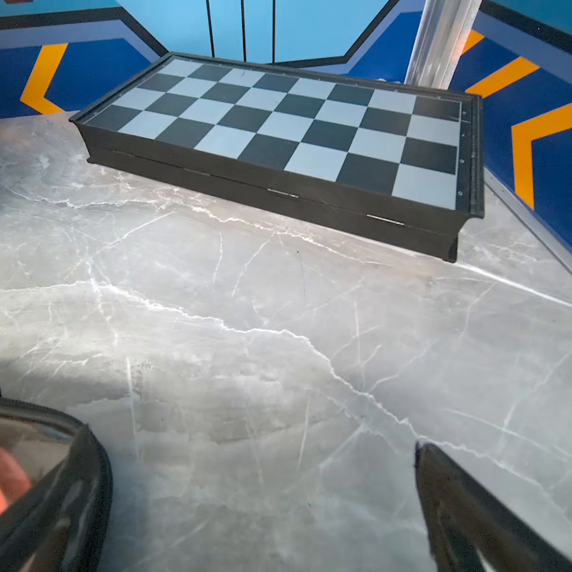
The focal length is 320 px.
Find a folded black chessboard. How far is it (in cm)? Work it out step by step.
Pixel: (283, 129)
Opposite edges: (121, 85), (482, 184)
Span in pixels = √((482 - 121)² + (184 - 85)²) = 374 px
Real span ≈ 31.6 cm
Distance from the camera = focal length · real span / span in pixels = 320 · 31.6 / 374 = 27.0 cm
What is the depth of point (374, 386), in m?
0.167
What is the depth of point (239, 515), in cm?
13.6
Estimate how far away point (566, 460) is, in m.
0.145
